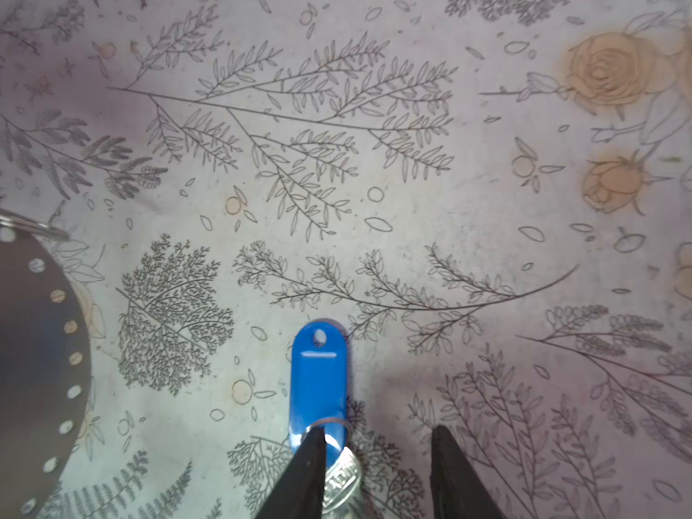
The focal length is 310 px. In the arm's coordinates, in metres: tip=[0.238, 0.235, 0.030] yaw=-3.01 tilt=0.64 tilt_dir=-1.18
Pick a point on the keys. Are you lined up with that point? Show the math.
Keys: at (319, 383)
Spot straight below the gripper: (385, 425)
Gap right in the picture: about -0.023 m
Gap up in the picture: about 0.013 m
Picture right, in the arm's axes = (cos(yaw), sin(yaw)) = (cos(-3.01), sin(-3.01)) = (-0.991, -0.131)
Picture up, in the arm's axes = (-sin(yaw), cos(yaw)) = (0.131, -0.991)
Move = gap right * picture right + gap up * picture up = -0.023 * (-0.991, -0.131) + 0.013 * (0.131, -0.991) = (0.024, -0.010) m
New position = tip + move = (0.238, 0.235) + (0.024, -0.010) = (0.262, 0.225) m
Length of the move = sqrt(0.024^2 + (-0.010)^2) = 0.026 m
Lined up (within 0.02 m)? 0.026 >= 0.02, so no
